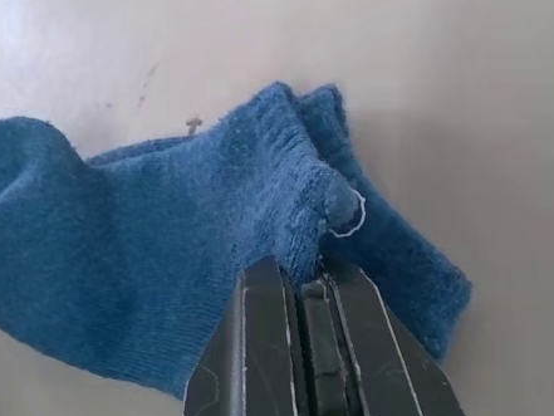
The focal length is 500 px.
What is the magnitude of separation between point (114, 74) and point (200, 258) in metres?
0.13

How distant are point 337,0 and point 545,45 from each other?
6.7 cm

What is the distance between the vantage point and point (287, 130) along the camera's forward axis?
0.393ft

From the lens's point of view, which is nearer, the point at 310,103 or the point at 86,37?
the point at 310,103

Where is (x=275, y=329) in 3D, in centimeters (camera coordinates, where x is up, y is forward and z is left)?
(-1.7, 6.8, 0.0)

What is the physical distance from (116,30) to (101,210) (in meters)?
0.12

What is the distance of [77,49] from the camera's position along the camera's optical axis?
242 mm

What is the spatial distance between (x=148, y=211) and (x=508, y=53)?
0.360 feet

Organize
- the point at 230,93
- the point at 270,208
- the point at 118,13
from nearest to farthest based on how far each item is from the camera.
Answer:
the point at 270,208 → the point at 230,93 → the point at 118,13

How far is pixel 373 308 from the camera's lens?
0.243 ft

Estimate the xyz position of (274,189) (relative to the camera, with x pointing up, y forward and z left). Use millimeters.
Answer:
(4, 111, 1)

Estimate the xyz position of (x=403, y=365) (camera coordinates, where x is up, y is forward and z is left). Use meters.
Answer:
(-0.020, 0.065, -0.016)

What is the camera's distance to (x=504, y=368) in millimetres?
117

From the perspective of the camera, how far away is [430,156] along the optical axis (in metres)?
0.14

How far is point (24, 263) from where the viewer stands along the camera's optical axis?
0.15 meters

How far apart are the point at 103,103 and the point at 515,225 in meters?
0.17

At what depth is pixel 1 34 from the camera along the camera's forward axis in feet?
0.95

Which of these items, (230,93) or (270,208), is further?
(230,93)

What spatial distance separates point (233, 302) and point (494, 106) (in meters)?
0.10

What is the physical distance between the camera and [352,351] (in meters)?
0.07

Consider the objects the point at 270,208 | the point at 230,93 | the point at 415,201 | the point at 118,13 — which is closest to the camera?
the point at 270,208

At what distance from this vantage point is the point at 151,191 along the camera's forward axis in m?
0.15

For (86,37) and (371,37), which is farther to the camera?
(86,37)
